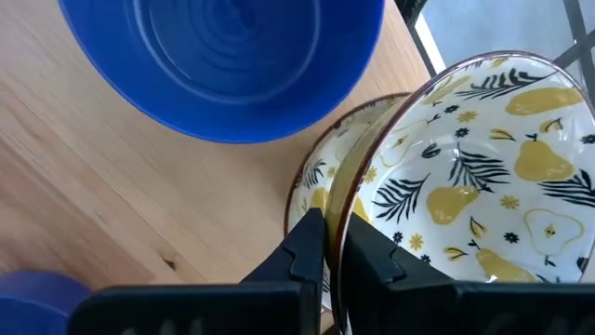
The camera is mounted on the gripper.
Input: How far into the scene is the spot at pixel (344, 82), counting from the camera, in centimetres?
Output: I'd say 14.0 cm.
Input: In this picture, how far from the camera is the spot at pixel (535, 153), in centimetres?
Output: 12.1 cm or so.
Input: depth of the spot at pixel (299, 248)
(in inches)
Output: The depth is 2.8 in.
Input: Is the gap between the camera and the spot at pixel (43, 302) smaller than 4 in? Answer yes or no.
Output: no
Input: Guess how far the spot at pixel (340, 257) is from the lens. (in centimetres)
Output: The camera is 8.2 cm from the spot at pixel (340, 257).
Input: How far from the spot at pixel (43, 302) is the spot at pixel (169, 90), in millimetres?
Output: That's roughly 151 mm.
